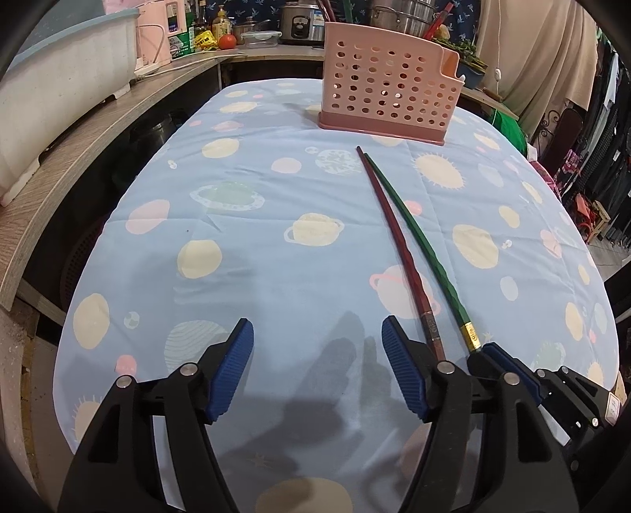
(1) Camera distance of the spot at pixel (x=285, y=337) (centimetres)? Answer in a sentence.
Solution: The spot at pixel (x=285, y=337) sits 13.6 centimetres from the camera.
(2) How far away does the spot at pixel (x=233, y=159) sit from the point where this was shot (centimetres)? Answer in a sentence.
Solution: The z-distance from the camera to the spot at pixel (x=233, y=159) is 23.4 centimetres.
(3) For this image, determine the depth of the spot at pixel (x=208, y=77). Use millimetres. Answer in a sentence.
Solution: The spot at pixel (x=208, y=77) has a depth from the camera of 514 millimetres.
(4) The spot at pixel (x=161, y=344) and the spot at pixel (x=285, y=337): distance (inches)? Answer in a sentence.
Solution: Between the spot at pixel (x=161, y=344) and the spot at pixel (x=285, y=337), the distance is 3.2 inches.
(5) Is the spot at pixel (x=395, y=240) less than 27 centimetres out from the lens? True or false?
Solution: true
